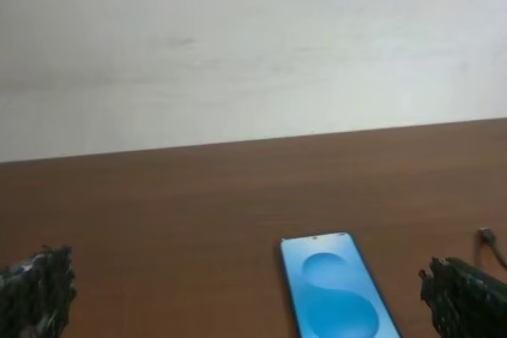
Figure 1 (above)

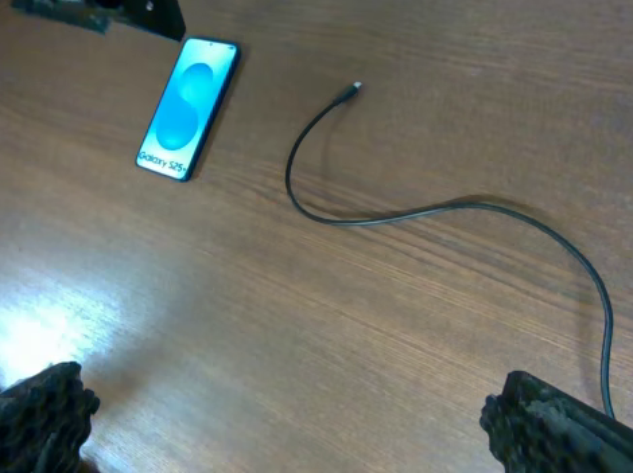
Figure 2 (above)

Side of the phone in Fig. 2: left.
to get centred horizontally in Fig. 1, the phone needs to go left.
